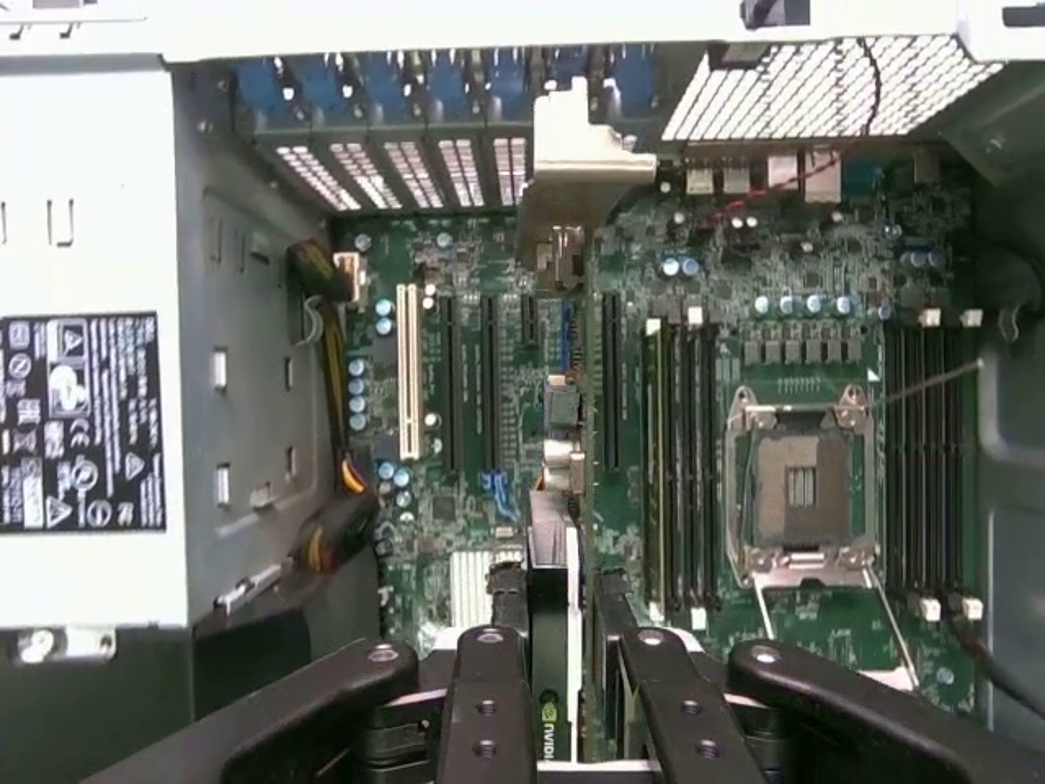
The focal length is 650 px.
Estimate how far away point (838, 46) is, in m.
0.211
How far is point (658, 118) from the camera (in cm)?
22.0
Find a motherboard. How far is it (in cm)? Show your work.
Location: (763, 358)
Edge pixels: (350, 436), (973, 436)
Size in pixels = 973 - 350 = 623 px
Actual size ≈ 31.8 cm
Distance from the camera = focal length · actual size / size in pixels = 650 · 31.8 / 623 = 33.2 cm
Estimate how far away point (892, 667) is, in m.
0.326
